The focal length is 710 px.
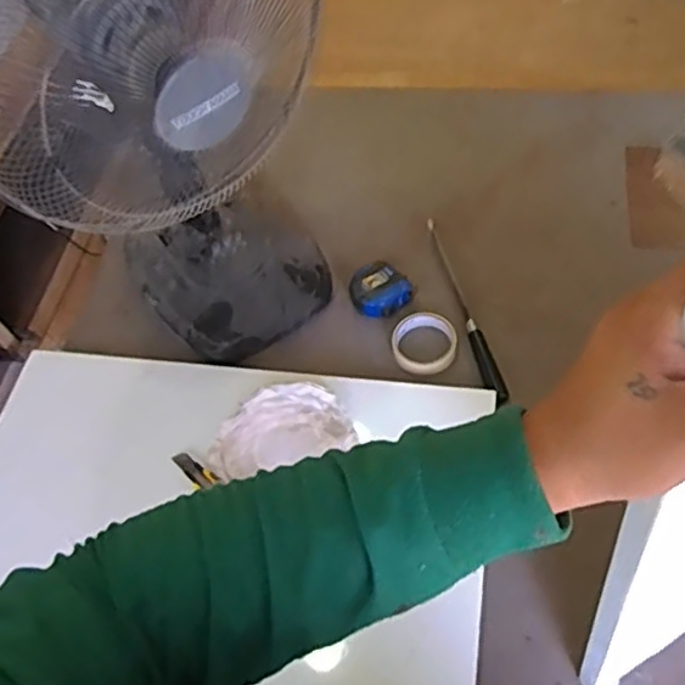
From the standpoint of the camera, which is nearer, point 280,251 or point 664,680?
point 664,680

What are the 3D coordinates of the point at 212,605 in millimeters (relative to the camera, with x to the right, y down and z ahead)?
(-59, 121, 348)

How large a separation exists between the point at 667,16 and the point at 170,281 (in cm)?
177.2

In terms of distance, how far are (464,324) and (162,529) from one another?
0.67 meters

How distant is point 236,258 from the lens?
3.416 ft

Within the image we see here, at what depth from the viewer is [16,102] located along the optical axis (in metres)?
0.67

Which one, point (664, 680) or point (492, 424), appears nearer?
point (492, 424)

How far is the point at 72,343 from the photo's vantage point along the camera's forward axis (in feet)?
3.52

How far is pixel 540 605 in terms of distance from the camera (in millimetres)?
783

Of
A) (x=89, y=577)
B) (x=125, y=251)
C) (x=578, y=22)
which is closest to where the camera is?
(x=89, y=577)

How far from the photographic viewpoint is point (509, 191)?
1107mm

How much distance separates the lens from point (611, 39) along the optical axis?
6.637ft

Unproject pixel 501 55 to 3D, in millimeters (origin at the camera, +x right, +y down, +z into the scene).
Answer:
(502, -901, 2147)

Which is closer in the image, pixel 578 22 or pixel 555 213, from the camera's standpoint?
pixel 555 213

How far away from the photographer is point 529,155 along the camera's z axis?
1133 millimetres

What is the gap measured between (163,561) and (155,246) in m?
0.78

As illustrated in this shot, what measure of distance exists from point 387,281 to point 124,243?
15.90 inches

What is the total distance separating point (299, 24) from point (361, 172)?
373 mm

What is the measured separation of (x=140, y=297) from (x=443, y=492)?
824 millimetres

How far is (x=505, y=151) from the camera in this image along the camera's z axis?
114.7 centimetres

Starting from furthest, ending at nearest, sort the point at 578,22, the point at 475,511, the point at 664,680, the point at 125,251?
the point at 578,22
the point at 125,251
the point at 664,680
the point at 475,511

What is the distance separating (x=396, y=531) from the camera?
1.079 feet

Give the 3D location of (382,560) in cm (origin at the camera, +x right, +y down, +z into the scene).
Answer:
(2.0, 9.9, 33.4)
